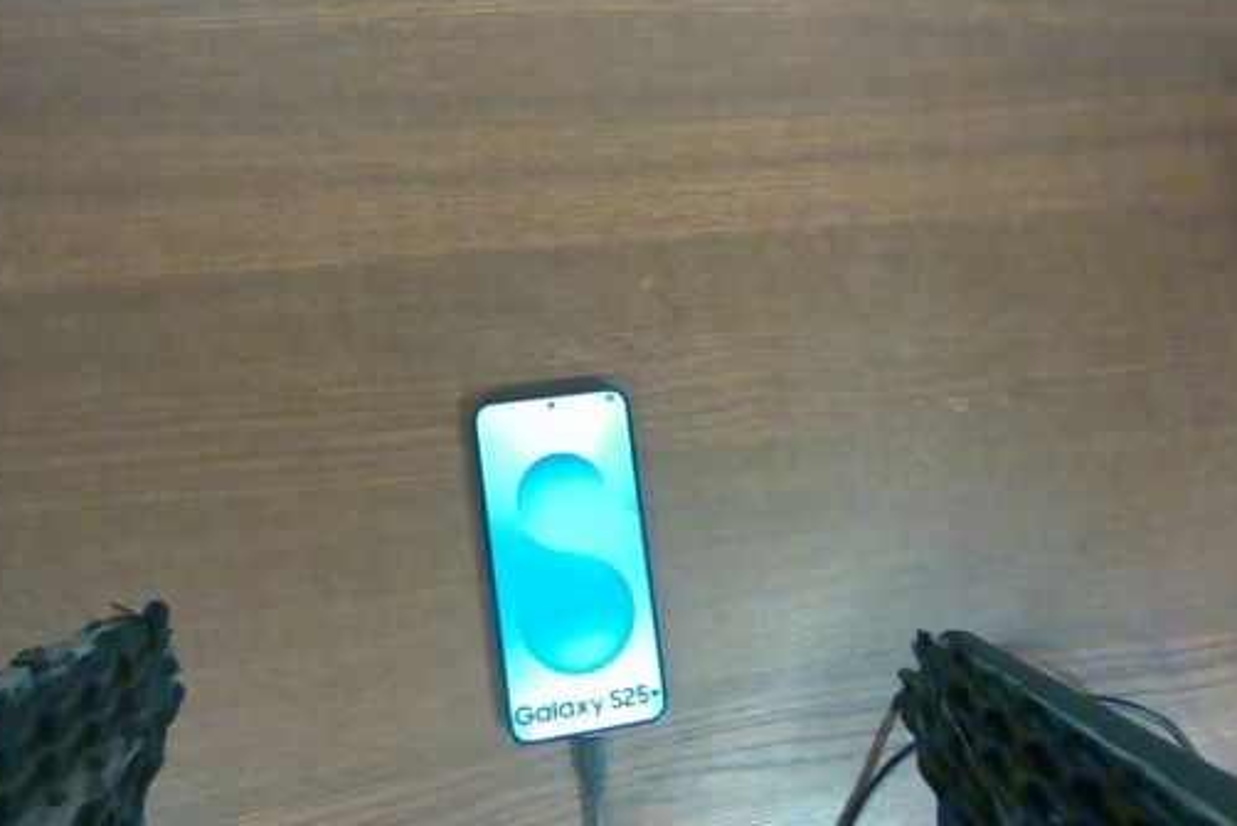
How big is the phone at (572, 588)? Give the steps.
True size ~ 15.8 cm
Opposite edges: (548, 395), (591, 733)
Size in the image = sqrt((591 - 548)**2 + (733 - 395)**2) = 341 px
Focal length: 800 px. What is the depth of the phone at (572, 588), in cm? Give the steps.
Distance = focal length * true size / size in the image = 800 * 15.8 / 341 = 37.1 cm
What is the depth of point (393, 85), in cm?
39.1
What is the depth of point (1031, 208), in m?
0.45
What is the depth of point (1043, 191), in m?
0.45
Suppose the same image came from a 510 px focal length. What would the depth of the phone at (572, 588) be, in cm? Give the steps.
Distance = focal length * true size / size in the image = 510 * 15.8 / 341 = 23.6 cm
